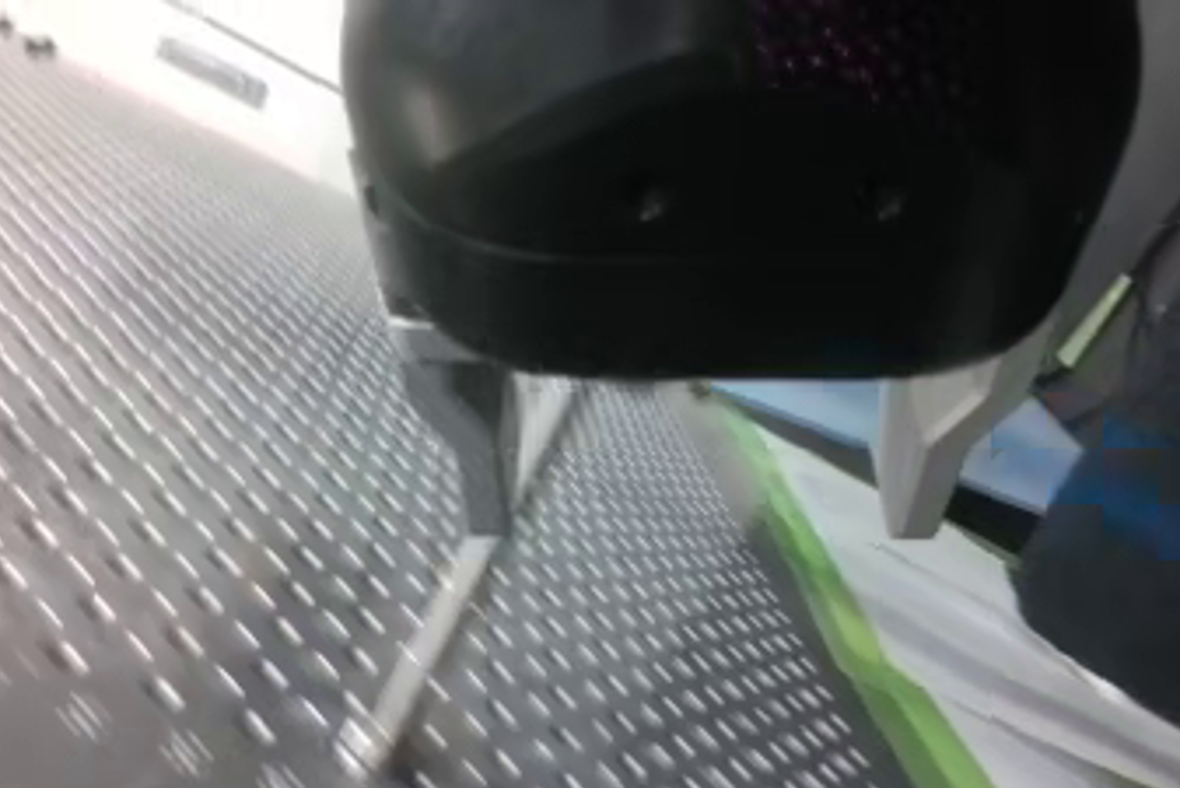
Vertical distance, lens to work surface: 5.7 in
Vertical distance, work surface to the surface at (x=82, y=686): 0.0 in
